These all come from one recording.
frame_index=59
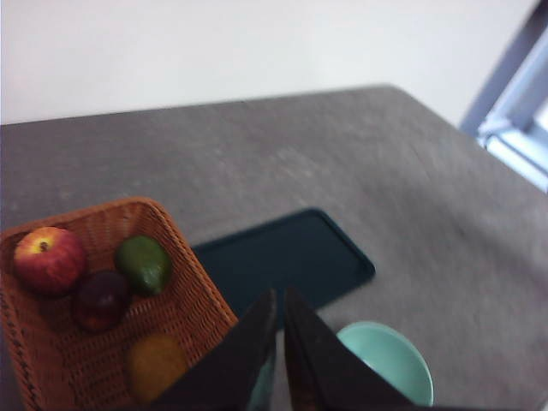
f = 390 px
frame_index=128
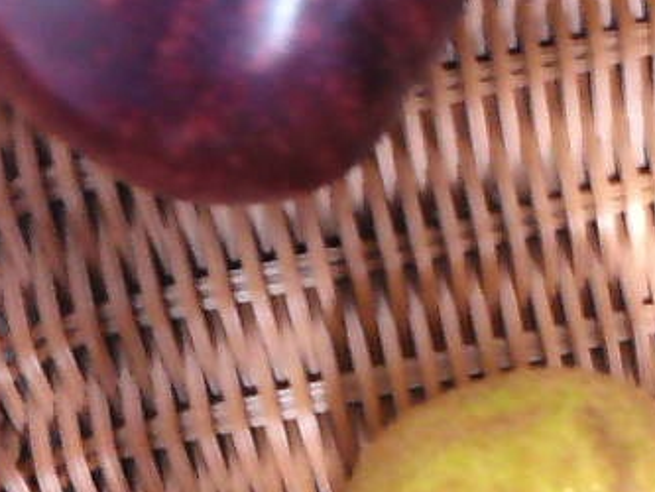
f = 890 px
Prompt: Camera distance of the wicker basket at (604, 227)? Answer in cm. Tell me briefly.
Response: That's 14.6 centimeters.

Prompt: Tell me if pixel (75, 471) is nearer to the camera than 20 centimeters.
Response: Yes.

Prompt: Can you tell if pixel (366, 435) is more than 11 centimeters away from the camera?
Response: Yes.

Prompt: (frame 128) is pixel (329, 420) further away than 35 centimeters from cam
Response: No.

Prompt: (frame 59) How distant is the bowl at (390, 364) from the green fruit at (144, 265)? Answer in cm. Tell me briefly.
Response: ~31.6 centimeters

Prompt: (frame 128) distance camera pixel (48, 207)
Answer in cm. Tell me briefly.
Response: Roughly 14.9 centimeters from the viewpoint.

